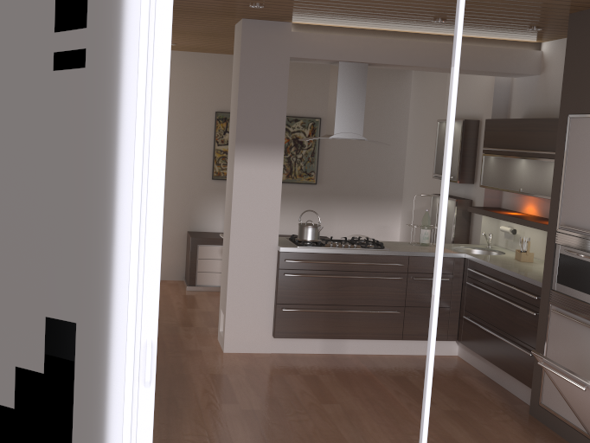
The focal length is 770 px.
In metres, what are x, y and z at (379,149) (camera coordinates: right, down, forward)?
(1.02, -0.88, 9.46)

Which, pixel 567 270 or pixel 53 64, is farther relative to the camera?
pixel 567 270

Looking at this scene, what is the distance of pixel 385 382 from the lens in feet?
19.2

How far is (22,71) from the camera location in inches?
97.2

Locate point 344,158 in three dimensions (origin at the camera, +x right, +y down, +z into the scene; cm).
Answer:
(60, -76, 938)

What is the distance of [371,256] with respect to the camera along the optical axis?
6401 mm

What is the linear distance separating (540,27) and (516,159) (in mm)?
1078

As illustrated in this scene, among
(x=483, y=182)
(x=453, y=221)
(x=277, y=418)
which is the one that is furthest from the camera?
(x=453, y=221)

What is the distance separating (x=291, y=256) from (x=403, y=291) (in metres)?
1.00

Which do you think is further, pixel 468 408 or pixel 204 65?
pixel 204 65

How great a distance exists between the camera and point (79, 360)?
8.62ft

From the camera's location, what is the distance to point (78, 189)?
2.55 metres

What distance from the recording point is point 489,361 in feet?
20.0

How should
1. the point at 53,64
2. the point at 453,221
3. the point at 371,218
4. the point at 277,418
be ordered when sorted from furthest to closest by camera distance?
the point at 371,218, the point at 453,221, the point at 277,418, the point at 53,64

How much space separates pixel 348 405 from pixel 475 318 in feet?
5.21

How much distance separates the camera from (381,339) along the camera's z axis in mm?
6512

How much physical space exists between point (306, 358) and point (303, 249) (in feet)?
2.94

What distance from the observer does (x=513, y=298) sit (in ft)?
19.0

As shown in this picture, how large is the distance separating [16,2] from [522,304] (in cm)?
429

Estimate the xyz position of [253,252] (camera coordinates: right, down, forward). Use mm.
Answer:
(-337, 250, 6256)

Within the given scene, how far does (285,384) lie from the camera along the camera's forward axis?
5.63 meters

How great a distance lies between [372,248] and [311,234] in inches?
21.0

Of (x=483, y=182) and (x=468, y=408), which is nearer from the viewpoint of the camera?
(x=468, y=408)
